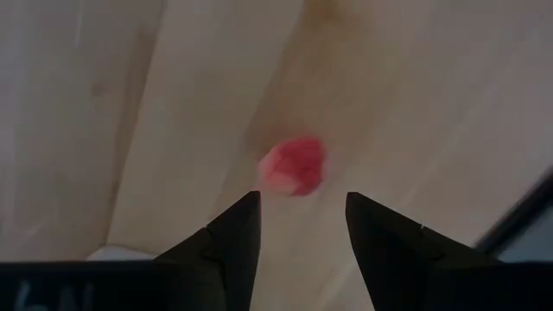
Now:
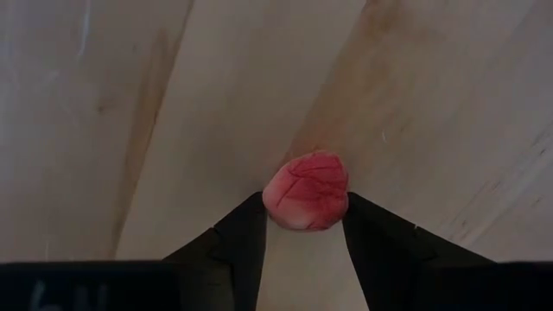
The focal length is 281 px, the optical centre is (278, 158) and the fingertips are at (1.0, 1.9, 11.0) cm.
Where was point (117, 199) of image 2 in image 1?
[112, 163]
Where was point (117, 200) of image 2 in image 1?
[112, 164]
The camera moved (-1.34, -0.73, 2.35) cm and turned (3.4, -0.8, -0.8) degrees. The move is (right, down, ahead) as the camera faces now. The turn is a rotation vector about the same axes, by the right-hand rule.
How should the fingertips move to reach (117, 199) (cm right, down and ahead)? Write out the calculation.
In image 1: (112, 163)
Lens distortion: small
Corrected for the turn = (112, 163) rotated by (-3.4, 0.8, 0.8) degrees = (117, 177)
Parallax in y = 177 - 199 = -22 px
Pixels from centre = 177 - 158 = 19 px
Depth = (focal length · move down - pixels from centre · move ahead) / parallax = (281 · (-0.73) - 19 · 2.35) / (-22) = (-205.13 - 44.65) / (-22) = -249.78 / (-22) = 11.4 cm
Right of the camera = (x - centre x) · depth / focal length = (117 - 278) · 11.4 / 281 = -6.5 cm
Down from the camera = (y - centre y) · depth / focal length = (199 - 158) · 11.4 / 281 = 1.7 cm
From the fingertips = (right, down, depth) - fingertips = (-6.5, 1.7, 11.4) - (1.0, 1.9, 11.0) = (-7.5, -0.2, 0.4) cm
Between the fingers? no
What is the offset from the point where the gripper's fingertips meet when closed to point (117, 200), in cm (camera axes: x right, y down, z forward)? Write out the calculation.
In image 1: (112, 164)
Lens distortion: small
Corrected for the turn = (112, 164) rotated by (-3.4, 0.8, 0.8) degrees = (117, 178)
Parallax in y = 178 - 200 = -22 px
Pixels from centre = 178 - 158 = 20 px
Depth = (focal length · move down - pixels from centre · move ahead) / parallax = (281 · (-0.73) - 20 · 2.35) / (-22) = (-205.13 - 47) / (-22) = -252.13 / (-22) = 11.5 cm
Right of the camera = (x - centre x) · depth / focal length = (117 - 278) · 11.5 / 281 = -6.6 cm
Down from the camera = (y - centre y) · depth / focal length = (200 - 158) · 11.5 / 281 = 1.7 cm
From the fingertips = (right, down, depth) - fingertips = (-6.6, 1.7, 11.5) - (1.0, 1.9, 11.0) = (-7.6, -0.2, 0.5) cm
Between the fingers? no
